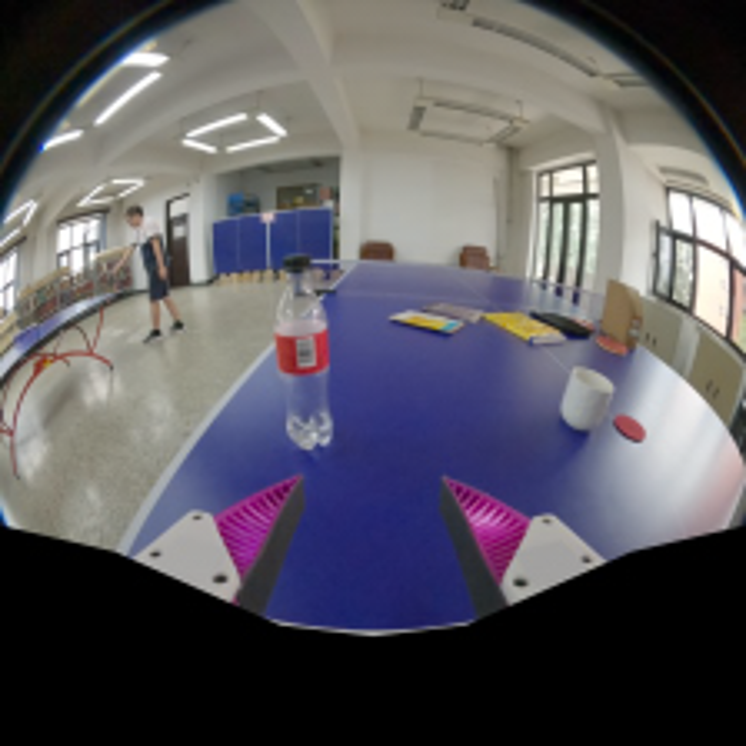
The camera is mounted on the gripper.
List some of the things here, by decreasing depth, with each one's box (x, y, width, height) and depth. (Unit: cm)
- blue folding partition: [236, 213, 30, 60]; 589.7 cm
- brown chair: [460, 246, 30, 24]; 573.2 cm
- blue folding partition: [213, 220, 27, 53]; 568.6 cm
- blue folding partition: [296, 206, 37, 54]; 566.3 cm
- blue folding partition: [270, 210, 26, 60]; 563.1 cm
- brown chair: [360, 240, 33, 20]; 562.5 cm
- black object: [530, 313, 63, 27]; 101.8 cm
- yellow booklet: [483, 313, 83, 33]; 93.6 cm
- red round coaster: [596, 333, 33, 23]; 85.7 cm
- white cup: [560, 366, 53, 64]; 37.1 cm
- clear plastic bottle: [273, 253, 60, 197]; 29.9 cm
- black object: [283, 253, 27, 20]; 28.4 cm

